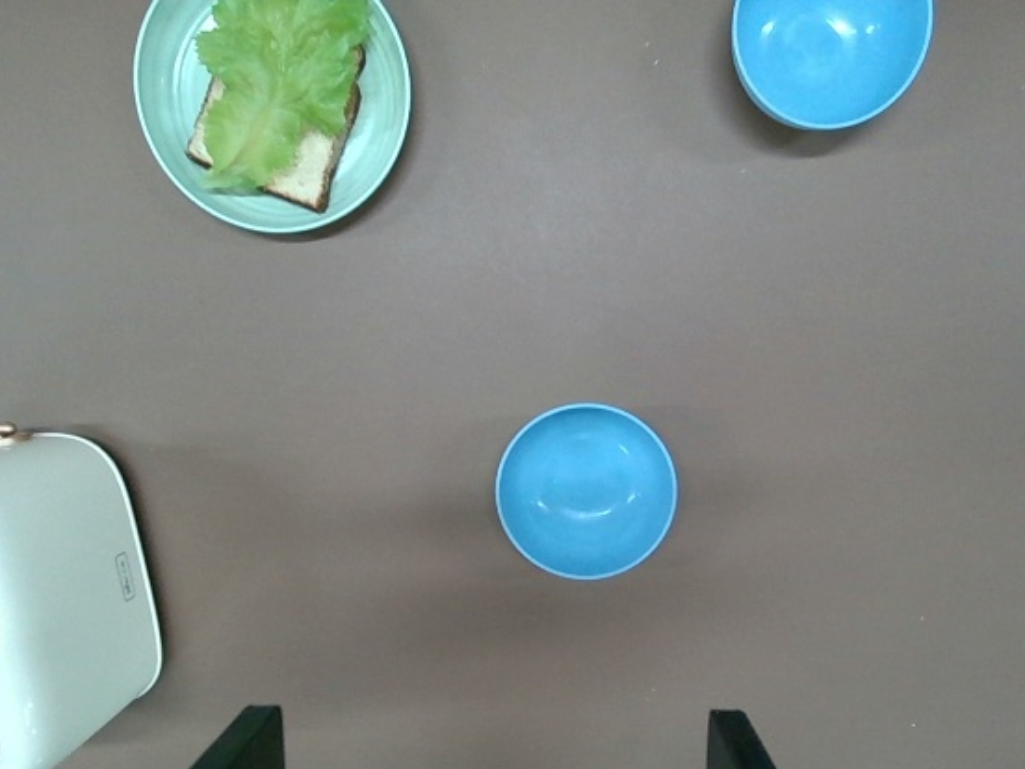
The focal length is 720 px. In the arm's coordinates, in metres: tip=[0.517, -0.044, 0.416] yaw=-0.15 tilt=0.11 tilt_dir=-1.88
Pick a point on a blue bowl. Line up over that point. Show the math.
Blue bowl: pixel (585, 474)
Spot straight below the gripper: (540, 432)
Gap right in the picture: about 0.035 m
Gap up in the picture: about -0.036 m
Picture right, in the arm's axes = (cos(yaw), sin(yaw)) = (cos(-0.15), sin(-0.15)) = (0.989, -0.149)
Picture up, in the arm's axes = (-sin(yaw), cos(yaw)) = (0.149, 0.989)
Move = gap right * picture right + gap up * picture up = 0.035 * (0.989, -0.149) + (-0.036) * (0.149, 0.989) = (0.029, -0.041) m
Goal = tip + move = (0.517, -0.044) + (0.029, -0.041) = (0.546, -0.085) m
Distance to move = sqrt(0.029^2 + (-0.041)^2) = 0.050 m
Already lined up (within 0.02 m)? 0.050 >= 0.02, so no
